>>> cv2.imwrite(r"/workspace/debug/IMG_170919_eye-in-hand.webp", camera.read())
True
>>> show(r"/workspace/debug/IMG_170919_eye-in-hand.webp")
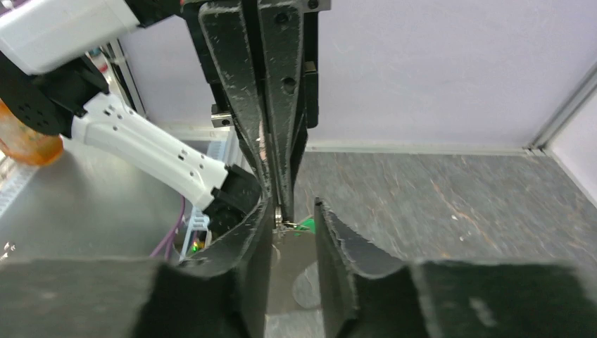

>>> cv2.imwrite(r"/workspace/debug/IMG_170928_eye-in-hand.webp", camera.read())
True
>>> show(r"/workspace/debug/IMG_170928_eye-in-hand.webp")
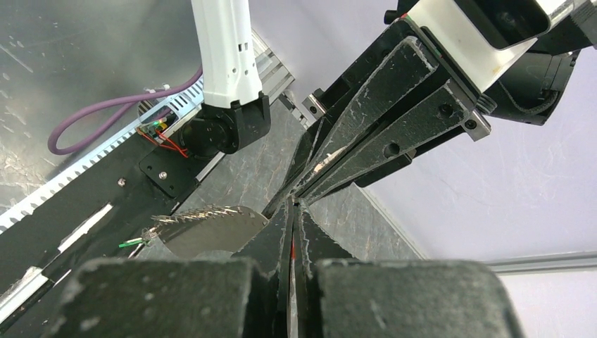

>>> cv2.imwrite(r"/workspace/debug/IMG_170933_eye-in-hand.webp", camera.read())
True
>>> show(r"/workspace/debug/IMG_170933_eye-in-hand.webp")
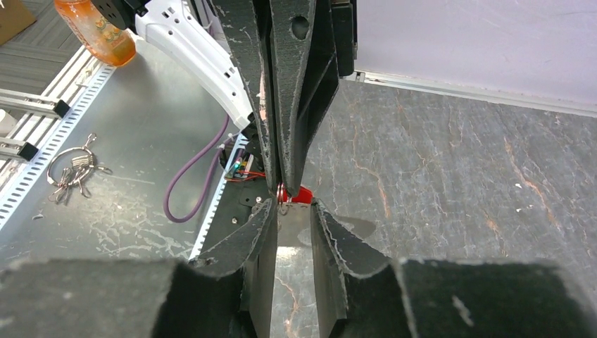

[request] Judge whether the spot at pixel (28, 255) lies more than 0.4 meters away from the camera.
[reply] Yes.
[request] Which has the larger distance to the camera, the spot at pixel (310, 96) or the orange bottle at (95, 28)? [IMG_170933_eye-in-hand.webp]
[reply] The orange bottle at (95, 28).
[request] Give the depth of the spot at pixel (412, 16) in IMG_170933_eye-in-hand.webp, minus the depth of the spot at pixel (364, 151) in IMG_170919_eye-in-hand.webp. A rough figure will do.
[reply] -0.14 meters.
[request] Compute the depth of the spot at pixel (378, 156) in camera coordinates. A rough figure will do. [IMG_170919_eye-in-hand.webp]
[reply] 0.71 meters.
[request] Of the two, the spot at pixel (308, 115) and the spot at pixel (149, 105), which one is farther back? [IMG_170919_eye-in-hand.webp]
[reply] The spot at pixel (149, 105).
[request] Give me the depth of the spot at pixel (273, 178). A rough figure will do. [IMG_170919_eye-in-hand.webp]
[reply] 0.17 meters.
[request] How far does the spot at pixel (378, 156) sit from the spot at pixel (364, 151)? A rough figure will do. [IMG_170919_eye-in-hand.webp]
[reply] 0.03 meters.
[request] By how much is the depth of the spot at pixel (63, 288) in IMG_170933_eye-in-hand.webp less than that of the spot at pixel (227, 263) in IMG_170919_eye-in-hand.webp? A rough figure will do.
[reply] 0.04 meters.
